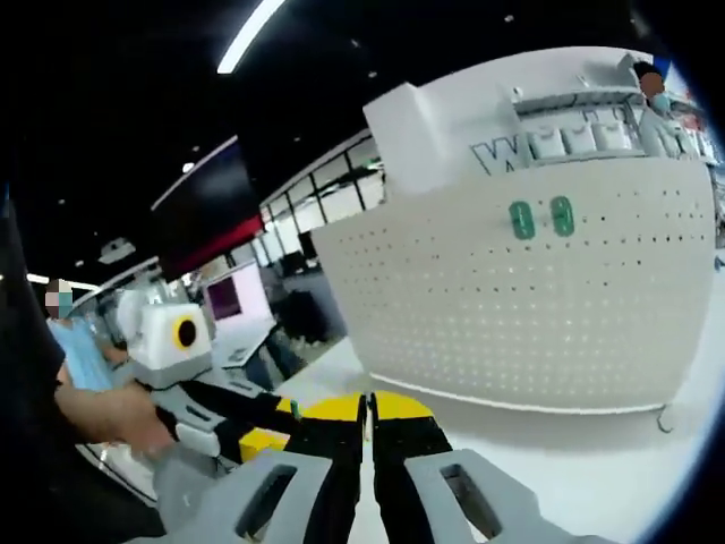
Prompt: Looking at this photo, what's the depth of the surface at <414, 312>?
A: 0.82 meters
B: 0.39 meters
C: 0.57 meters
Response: B

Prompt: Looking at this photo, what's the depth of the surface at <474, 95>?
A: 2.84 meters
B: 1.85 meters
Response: B

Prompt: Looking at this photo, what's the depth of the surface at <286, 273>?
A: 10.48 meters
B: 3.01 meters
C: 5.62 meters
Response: B

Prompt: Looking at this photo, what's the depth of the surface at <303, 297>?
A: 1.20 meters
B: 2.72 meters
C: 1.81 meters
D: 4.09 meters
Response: B

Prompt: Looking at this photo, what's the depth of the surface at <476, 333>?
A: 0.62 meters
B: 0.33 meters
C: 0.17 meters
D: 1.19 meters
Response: B

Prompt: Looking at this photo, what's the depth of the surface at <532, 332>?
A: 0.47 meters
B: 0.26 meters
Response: B

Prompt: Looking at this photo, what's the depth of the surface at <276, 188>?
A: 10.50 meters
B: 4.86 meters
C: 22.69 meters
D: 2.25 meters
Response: B

